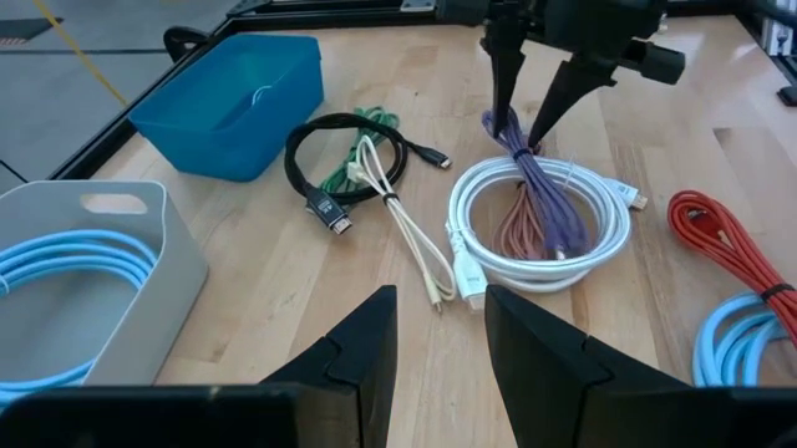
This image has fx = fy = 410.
### To slide the white-grey bin at column 76, row 316 away from the centre of the photo, which side of it should I push, left or right?
(1) right
(2) left
(1) right

### When adding a border on one side to centre the white-grey bin at column 76, row 316, which side is left without a border, right or left?
(1) right
(2) left
(1) right

